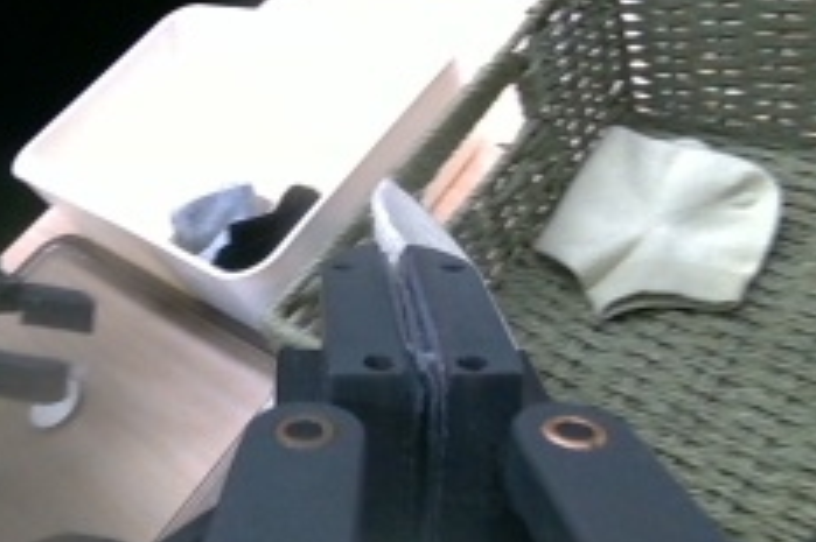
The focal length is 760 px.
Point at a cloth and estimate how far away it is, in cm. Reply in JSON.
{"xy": [663, 225], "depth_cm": 35.5}
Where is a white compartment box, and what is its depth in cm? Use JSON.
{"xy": [267, 99], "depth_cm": 57.9}
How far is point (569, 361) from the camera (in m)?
0.347
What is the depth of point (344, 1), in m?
0.672
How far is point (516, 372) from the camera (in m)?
0.080
